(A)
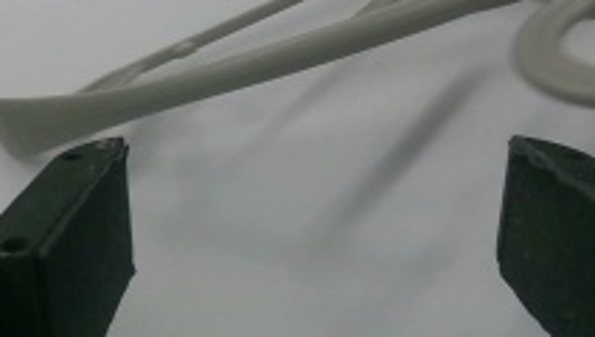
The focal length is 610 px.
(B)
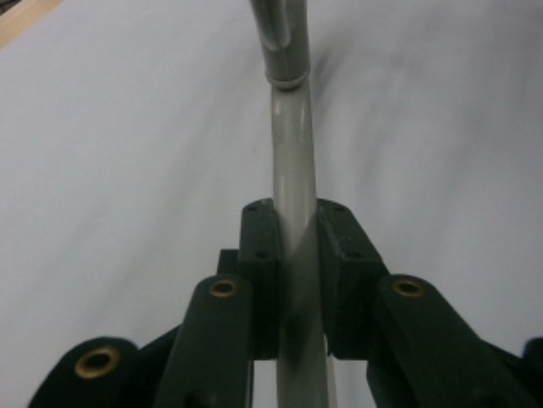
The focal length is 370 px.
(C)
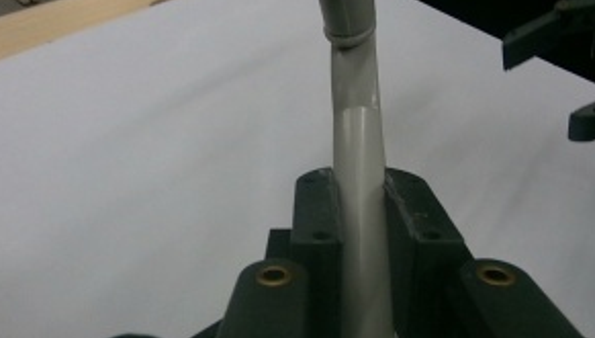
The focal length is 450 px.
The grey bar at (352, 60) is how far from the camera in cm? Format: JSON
{"result_cm": 12.8}
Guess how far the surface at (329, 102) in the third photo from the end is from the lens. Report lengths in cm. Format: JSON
{"result_cm": 27.0}
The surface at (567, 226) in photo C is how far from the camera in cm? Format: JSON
{"result_cm": 35.5}
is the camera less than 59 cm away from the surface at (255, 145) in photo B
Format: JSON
{"result": true}
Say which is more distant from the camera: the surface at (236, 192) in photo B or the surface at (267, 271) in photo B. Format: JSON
{"result": "surface at (236, 192) in photo B"}
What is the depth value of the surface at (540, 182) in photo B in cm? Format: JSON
{"result_cm": 24.0}
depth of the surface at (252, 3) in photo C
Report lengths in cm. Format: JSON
{"result_cm": 51.8}
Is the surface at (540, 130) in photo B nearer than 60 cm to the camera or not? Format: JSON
{"result": true}
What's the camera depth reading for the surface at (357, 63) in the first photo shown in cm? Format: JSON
{"result_cm": 28.4}
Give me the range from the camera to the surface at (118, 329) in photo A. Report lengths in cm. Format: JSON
{"result_cm": 21.2}
